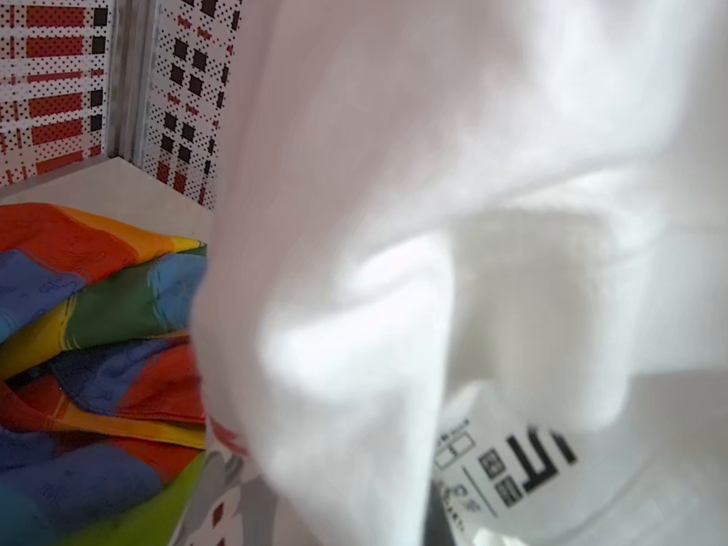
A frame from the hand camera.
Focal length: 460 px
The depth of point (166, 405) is 0.33 m.
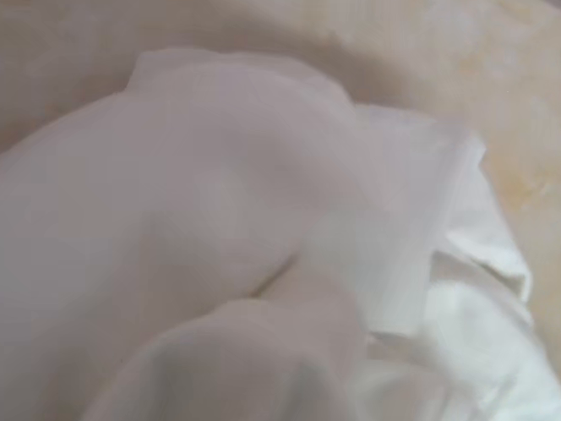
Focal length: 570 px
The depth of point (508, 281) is 0.21 m.
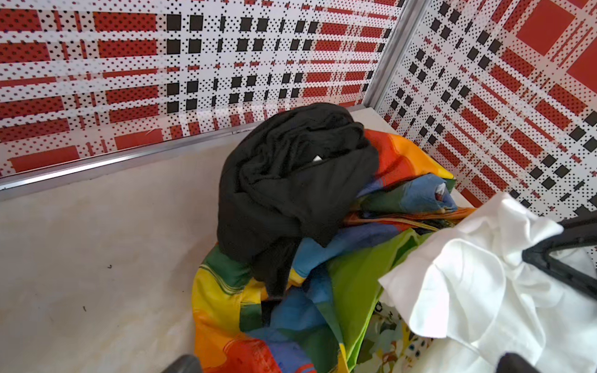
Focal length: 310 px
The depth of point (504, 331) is 0.18 m.
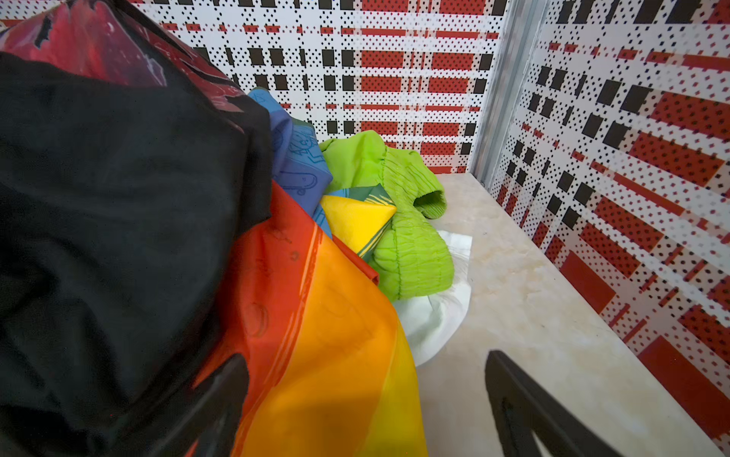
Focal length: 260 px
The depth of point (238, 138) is 0.10 m.
